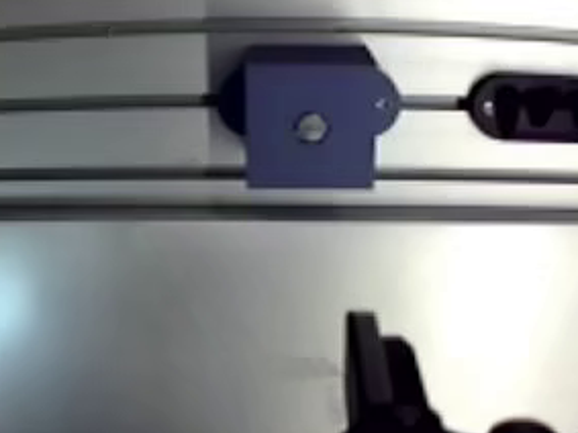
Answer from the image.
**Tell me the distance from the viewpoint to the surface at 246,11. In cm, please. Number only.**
48.8

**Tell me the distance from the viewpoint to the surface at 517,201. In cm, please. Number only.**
53.6

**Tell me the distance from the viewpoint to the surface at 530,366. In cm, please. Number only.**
57.2

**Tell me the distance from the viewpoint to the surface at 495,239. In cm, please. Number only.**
53.6

